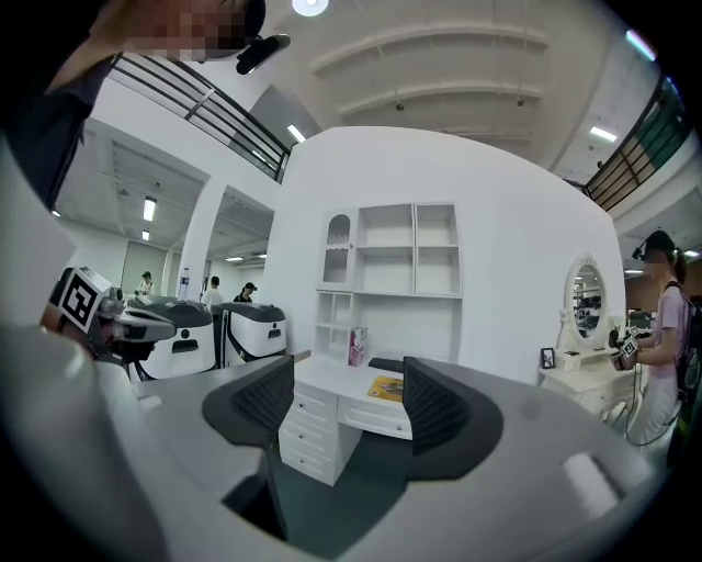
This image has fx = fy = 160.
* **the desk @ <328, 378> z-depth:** 84.3 cm.
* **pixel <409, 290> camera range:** 121.4 cm.
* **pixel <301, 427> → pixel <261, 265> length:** 496.6 cm.
